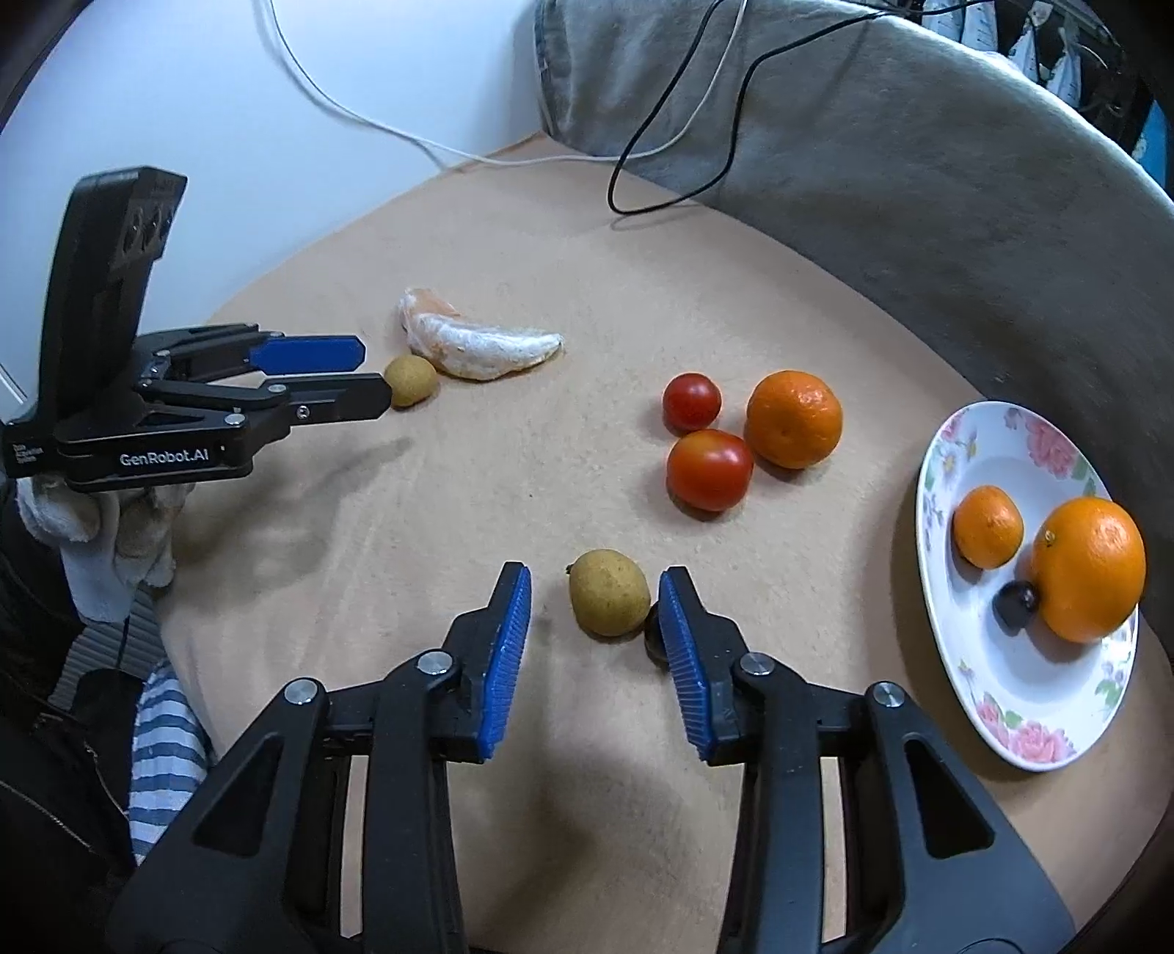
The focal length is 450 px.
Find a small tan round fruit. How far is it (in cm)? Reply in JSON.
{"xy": [609, 588], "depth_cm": 13.7}
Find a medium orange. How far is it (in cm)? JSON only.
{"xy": [792, 412], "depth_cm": 16.2}
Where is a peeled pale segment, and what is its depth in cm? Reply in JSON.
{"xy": [478, 352], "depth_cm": 20.8}
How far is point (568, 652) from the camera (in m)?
0.148
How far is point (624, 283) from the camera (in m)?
0.252
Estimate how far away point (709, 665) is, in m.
0.078
